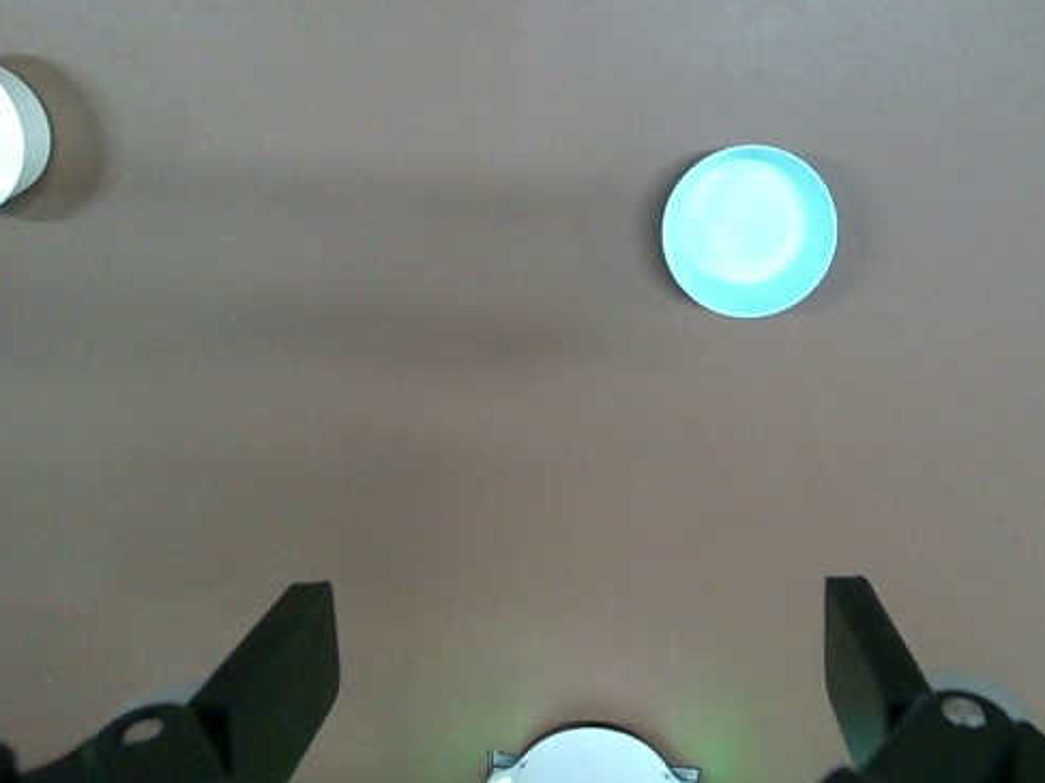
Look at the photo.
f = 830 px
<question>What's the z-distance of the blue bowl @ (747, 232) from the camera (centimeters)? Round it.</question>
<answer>60</answer>
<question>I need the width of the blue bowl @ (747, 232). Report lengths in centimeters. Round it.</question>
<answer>12</answer>
